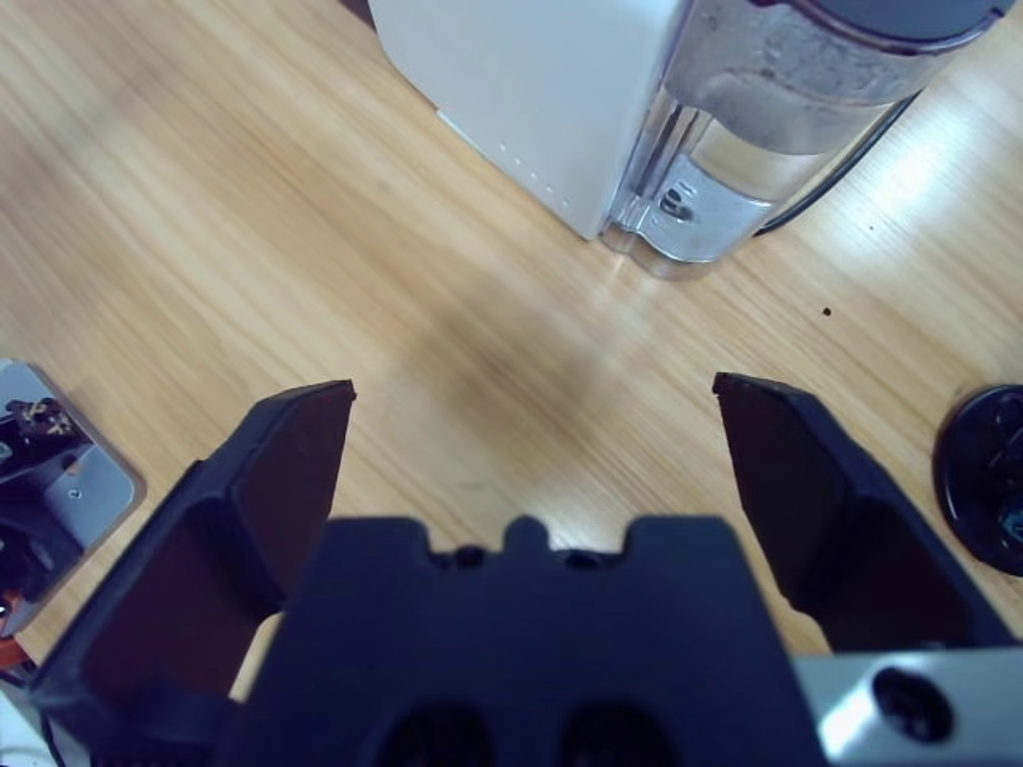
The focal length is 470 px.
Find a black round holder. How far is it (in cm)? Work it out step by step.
Location: (979, 451)
Edges: (978, 393), (978, 558)
Size in pixels = 558 - 393 = 165 px
Actual size ≈ 9.4 cm
Depth = focal length × actual size / size in pixels = 470 × 9.4 / 165 = 26.8 cm
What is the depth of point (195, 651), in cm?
6.8
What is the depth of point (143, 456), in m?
0.255
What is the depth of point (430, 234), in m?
0.280
